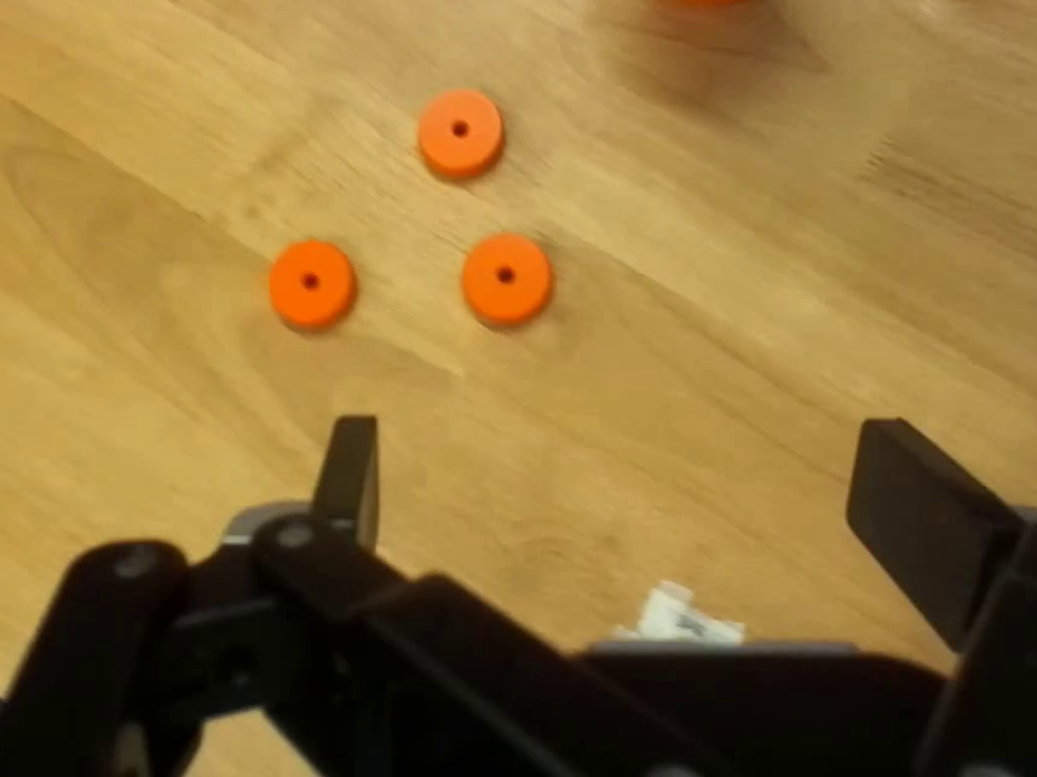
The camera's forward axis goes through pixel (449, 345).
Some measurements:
Query: so where's the orange disc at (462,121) relative to the camera? x, y, z please, in millimeters, axes x right, y down, z forward.
Result: 6, -95, 374
